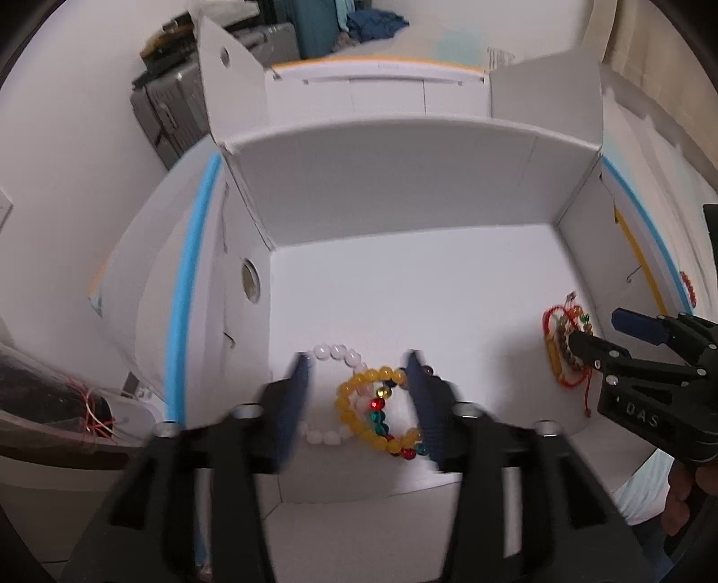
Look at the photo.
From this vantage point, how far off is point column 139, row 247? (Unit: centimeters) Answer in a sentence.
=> I'd say 27.6 cm.
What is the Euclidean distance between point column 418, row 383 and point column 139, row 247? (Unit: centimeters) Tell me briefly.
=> Just about 36.7 cm.
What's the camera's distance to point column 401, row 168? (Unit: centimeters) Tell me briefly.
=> Depth: 19.0 cm.
